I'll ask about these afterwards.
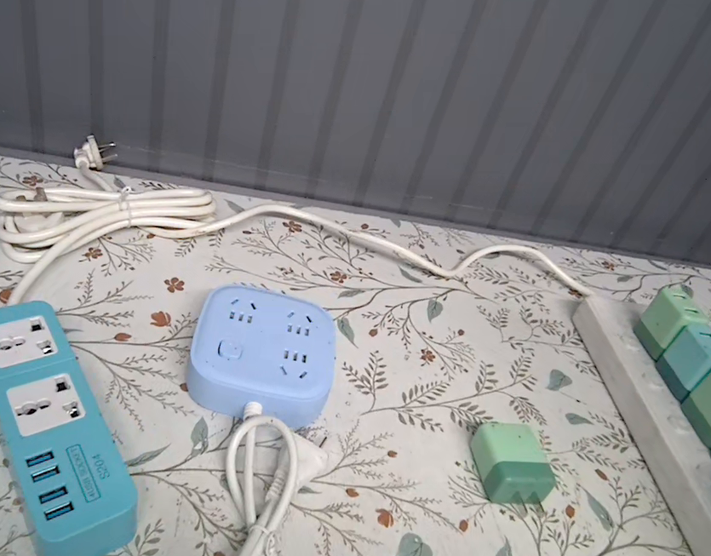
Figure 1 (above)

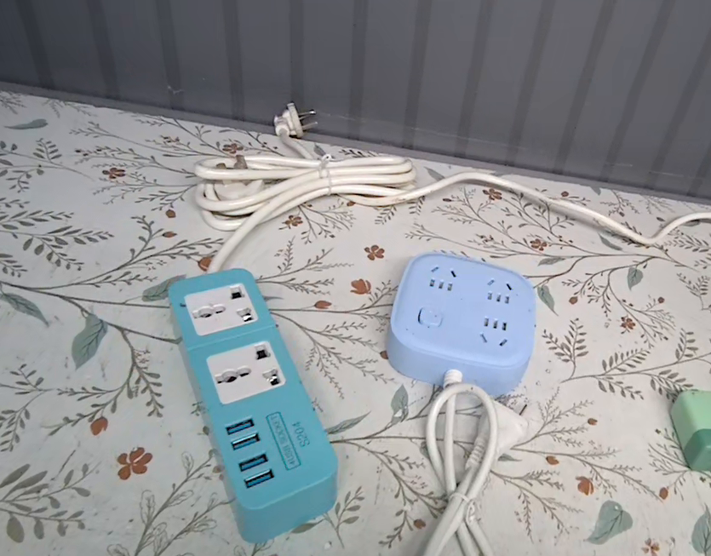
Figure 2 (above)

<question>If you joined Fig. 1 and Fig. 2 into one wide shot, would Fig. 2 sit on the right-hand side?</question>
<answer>no</answer>
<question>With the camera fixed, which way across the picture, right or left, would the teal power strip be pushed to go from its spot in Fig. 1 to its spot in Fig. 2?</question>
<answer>right</answer>
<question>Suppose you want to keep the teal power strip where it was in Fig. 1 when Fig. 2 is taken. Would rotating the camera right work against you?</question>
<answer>no</answer>
